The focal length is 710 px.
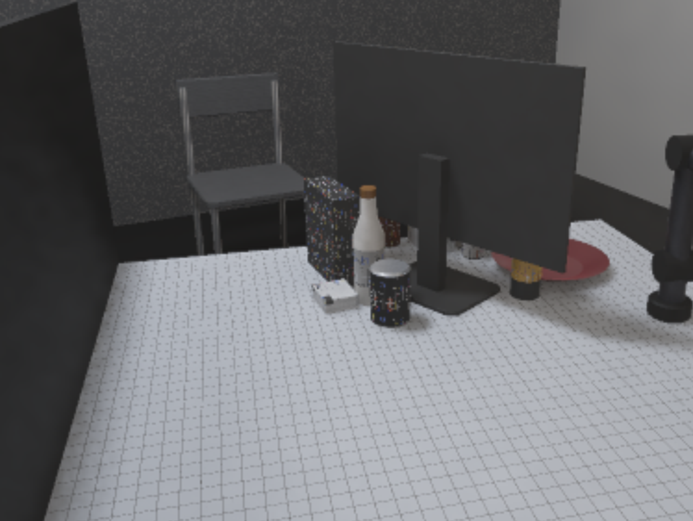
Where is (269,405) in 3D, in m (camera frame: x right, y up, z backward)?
(-0.115, -0.219, -1.087)

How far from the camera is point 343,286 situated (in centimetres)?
139.8

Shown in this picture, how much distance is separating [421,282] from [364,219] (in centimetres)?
19.9

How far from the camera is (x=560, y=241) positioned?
119.3 centimetres

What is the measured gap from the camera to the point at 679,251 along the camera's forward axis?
1235 millimetres

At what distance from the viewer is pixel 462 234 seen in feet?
4.423

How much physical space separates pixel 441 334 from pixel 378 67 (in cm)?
53.3

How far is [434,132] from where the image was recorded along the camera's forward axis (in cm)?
132.4

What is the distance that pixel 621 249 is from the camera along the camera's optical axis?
5.269 ft

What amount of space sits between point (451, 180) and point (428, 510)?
65.7 centimetres

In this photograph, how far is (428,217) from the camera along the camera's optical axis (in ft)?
4.469

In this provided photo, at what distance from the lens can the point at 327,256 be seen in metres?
1.461

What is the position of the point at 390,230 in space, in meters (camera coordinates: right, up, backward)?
(0.102, 0.069, -1.631)

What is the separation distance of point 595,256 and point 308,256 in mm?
634
